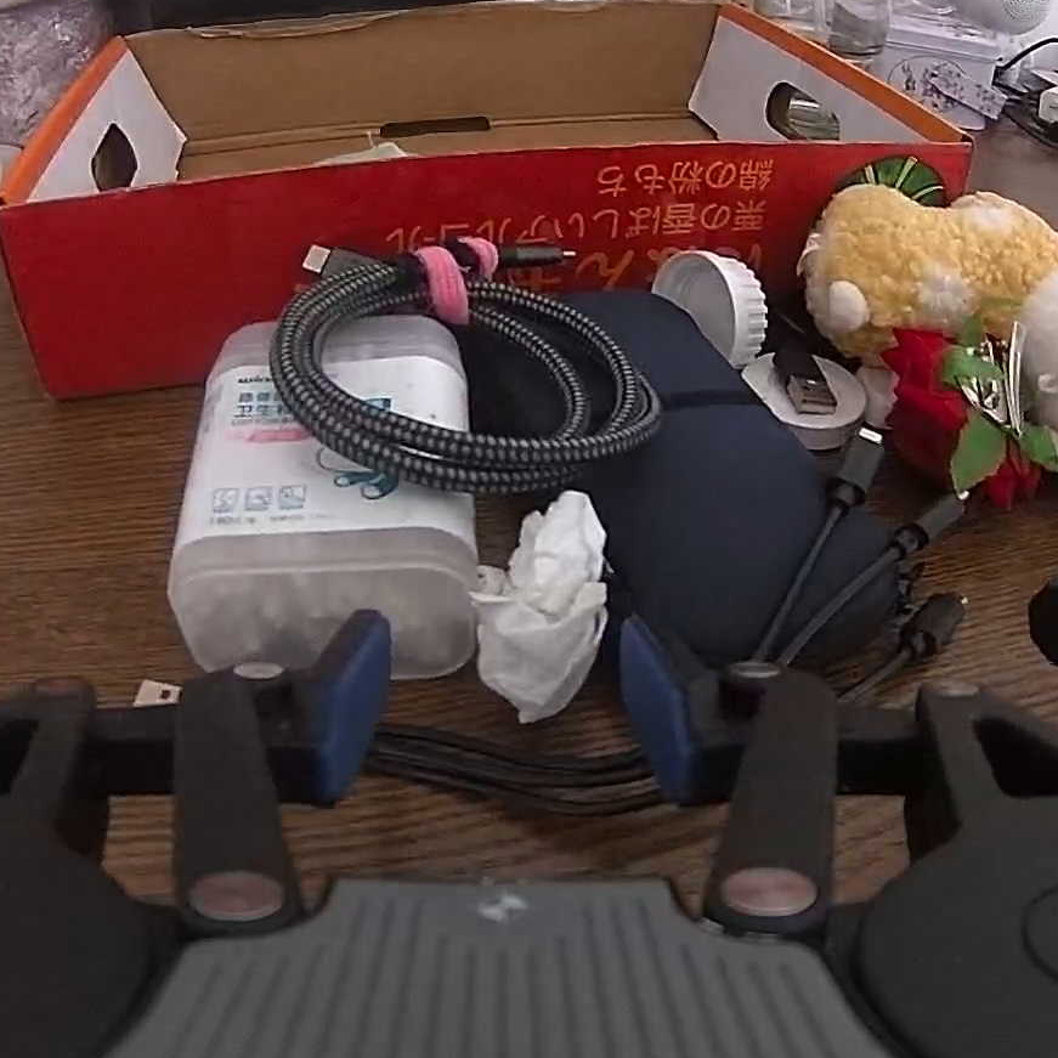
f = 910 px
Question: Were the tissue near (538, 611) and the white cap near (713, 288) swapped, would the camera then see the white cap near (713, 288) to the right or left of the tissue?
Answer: left

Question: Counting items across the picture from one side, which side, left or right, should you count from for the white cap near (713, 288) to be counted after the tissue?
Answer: left

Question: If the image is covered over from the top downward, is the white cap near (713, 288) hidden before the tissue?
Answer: yes

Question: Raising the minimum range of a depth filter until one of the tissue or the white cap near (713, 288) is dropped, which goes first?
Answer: the tissue

